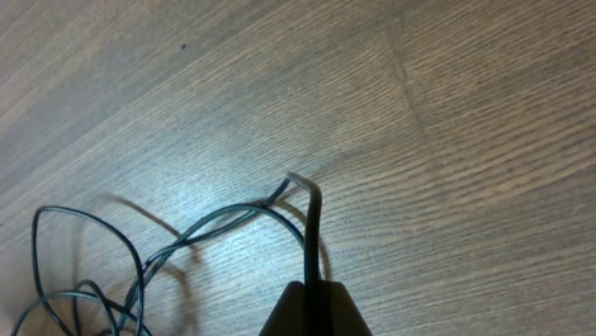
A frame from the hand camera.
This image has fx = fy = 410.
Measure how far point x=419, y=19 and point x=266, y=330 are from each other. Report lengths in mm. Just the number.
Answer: 178
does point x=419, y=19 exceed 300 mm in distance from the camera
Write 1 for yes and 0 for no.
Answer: 0
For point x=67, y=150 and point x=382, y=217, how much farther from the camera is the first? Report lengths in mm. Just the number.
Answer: 122
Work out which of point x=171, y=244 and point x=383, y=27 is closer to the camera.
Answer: point x=383, y=27
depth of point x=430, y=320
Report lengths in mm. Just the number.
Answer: 201
